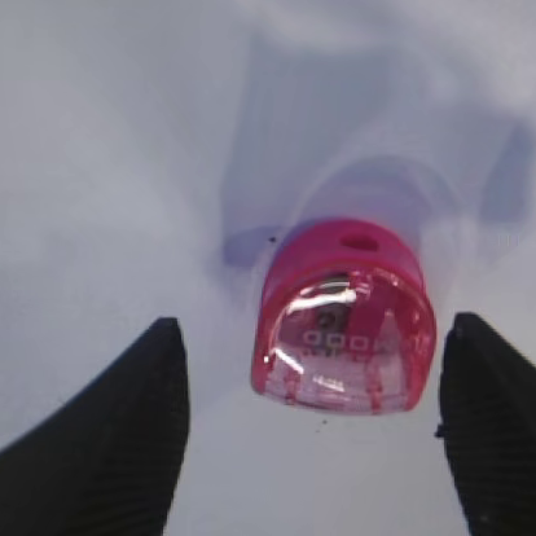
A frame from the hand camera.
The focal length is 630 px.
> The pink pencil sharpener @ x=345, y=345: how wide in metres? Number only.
0.036
